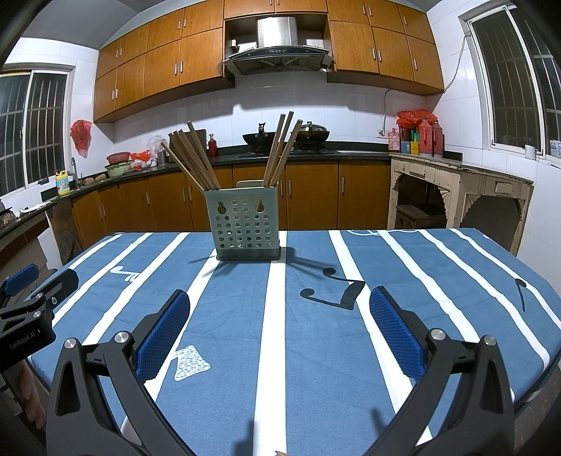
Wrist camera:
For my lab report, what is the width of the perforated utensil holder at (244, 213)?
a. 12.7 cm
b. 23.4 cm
a.
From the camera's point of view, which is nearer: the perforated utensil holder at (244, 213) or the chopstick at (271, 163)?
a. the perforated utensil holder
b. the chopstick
b.
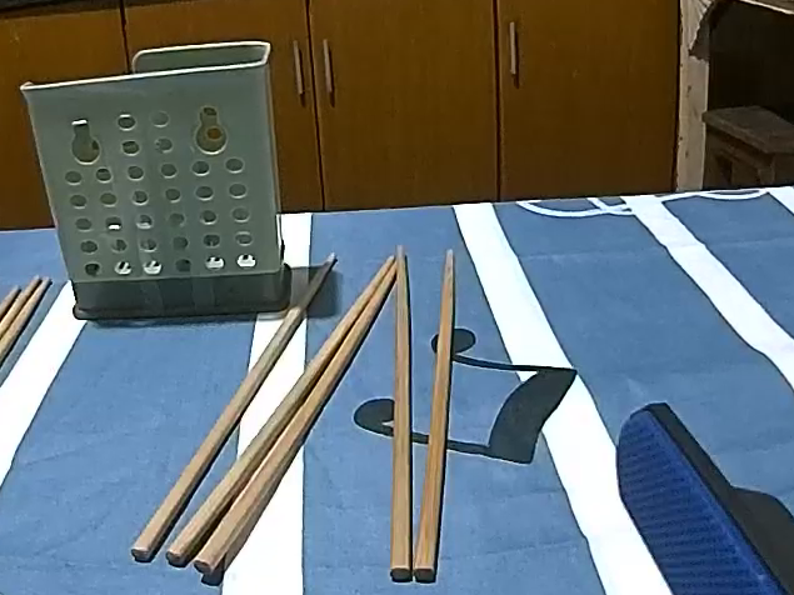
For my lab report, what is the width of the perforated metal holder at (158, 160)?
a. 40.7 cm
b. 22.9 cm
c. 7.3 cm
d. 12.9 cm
d.
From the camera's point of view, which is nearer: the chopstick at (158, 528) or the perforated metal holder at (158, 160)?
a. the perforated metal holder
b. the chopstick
b.
